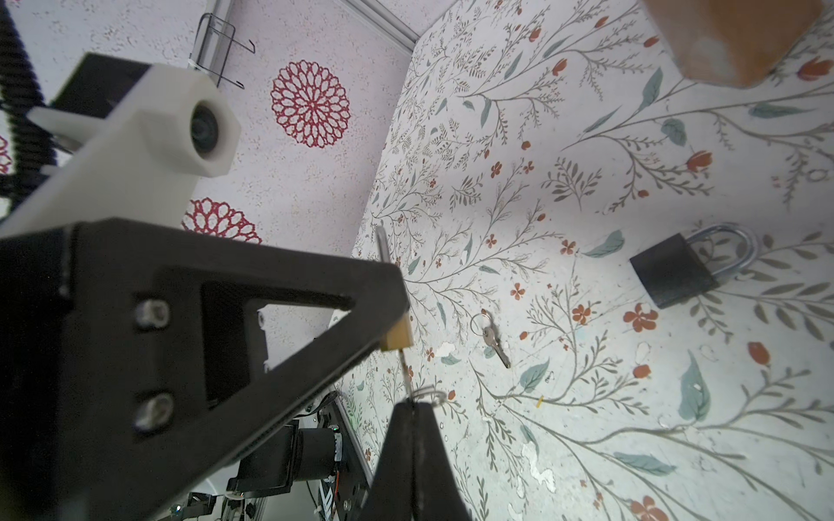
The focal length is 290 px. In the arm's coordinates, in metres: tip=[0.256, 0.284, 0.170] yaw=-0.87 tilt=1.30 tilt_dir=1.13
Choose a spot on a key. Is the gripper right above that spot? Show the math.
Key: pixel (491, 339)
Spot straight below the gripper: (411, 420)
Gap right in the picture ≈ -0.090 m, ignoring height (the point only appears right of the landing spot because of the viewpoint)
Gap up in the picture ≈ 0.078 m
Picture right, in the arm's axes = (cos(yaw), sin(yaw)) = (cos(-0.87), sin(-0.87)) = (0.645, -0.764)
Picture up, in the arm's axes = (-sin(yaw), cos(yaw)) = (0.764, 0.645)
Move = gap right × picture right + gap up × picture up = -0.090 × (0.645, -0.764) + 0.078 × (0.764, 0.645) = (0.002, 0.119) m
Target = tip + move = (0.256, 0.284) + (0.002, 0.119) = (0.258, 0.403) m
Length of the move = √(0.002² + 0.119²) = 0.119 m
Lined up (within 0.02 m)? 0.119 ≥ 0.02, so no
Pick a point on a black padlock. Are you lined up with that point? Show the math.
Black padlock: pixel (676, 277)
Spot straight below the gripper: (411, 420)
Gap right in the picture ≈ 0.054 m
Gap up in the picture ≈ 0.067 m
Picture right, in the arm's axes = (cos(yaw), sin(yaw)) = (cos(-0.87), sin(-0.87)) = (0.645, -0.764)
Picture up, in the arm's axes = (-sin(yaw), cos(yaw)) = (0.764, 0.645)
Move = gap right × picture right + gap up × picture up = 0.054 × (0.645, -0.764) + 0.067 × (0.764, 0.645) = (0.086, 0.002) m
Target = tip + move = (0.256, 0.284) + (0.086, 0.002) = (0.342, 0.286) m
Length of the move = √(0.086² + 0.002²) = 0.086 m
Lined up (within 0.02 m)? 0.086 ≥ 0.02, so no
